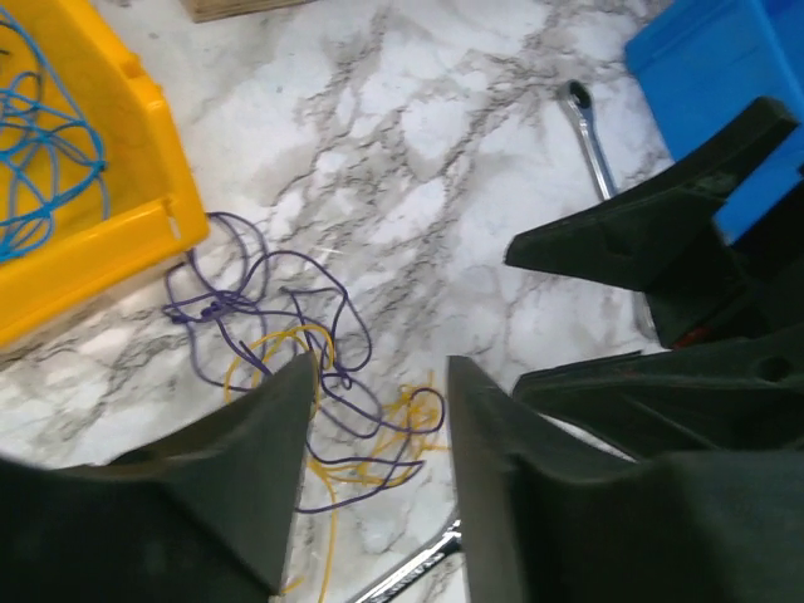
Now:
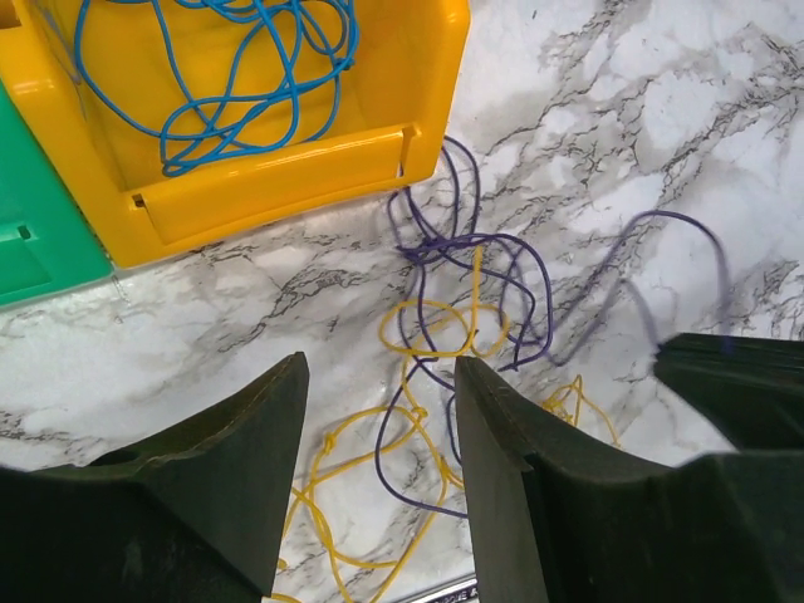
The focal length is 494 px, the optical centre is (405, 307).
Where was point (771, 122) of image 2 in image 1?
[521, 114]
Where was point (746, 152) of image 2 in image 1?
[510, 142]
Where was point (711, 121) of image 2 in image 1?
[468, 127]
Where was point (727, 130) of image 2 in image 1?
[485, 129]
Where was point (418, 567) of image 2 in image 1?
[331, 583]
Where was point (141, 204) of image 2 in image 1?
out of view
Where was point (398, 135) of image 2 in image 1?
[159, 207]
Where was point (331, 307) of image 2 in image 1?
[165, 369]
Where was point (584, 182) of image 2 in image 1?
[371, 203]
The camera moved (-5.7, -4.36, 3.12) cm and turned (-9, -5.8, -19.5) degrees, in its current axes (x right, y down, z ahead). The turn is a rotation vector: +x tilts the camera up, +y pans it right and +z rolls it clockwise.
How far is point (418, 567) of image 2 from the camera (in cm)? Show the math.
In image 1: (331, 583)
Lens distortion: small
Corrected for the turn = (331, 583) rotated by (9, 5.8, 19.5) degrees = (316, 458)
Parallax in y = 458 − 567 = -109 px
Pixels from centre = 458 − 307 = 151 px
Depth = (focal length × move down − pixels from centre × move ahead) / parallax = (494 × (-4.36) − 151 × 3.12) / (-109) = (-2153.84 − 471.12) / (-109) = -2624.96 / (-109) = 24.1 cm
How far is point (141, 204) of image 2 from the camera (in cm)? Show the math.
In image 1: out of view, so can't triangulate
Estimated depth ≈ 14.5 cm
